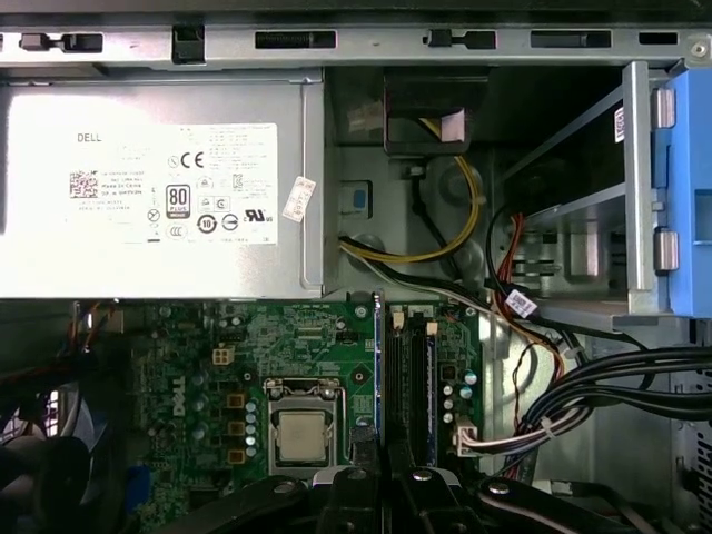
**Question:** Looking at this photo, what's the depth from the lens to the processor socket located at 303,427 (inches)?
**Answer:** 11.3 inches

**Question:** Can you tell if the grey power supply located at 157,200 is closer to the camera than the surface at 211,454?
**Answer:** yes

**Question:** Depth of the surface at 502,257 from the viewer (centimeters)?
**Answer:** 29.6 centimeters

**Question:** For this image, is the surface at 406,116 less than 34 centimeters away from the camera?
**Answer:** yes

